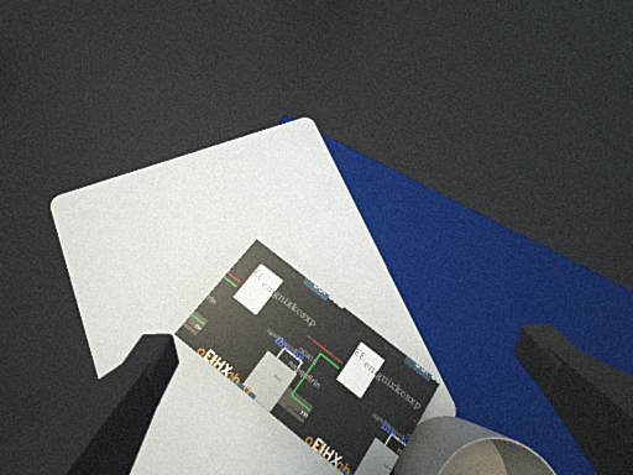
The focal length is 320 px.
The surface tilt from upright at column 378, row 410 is 90 deg.
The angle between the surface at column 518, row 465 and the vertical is 3 deg.
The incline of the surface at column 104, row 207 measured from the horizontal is 0 deg.
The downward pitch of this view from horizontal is 73 deg.
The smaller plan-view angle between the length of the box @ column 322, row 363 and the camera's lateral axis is 37 deg.
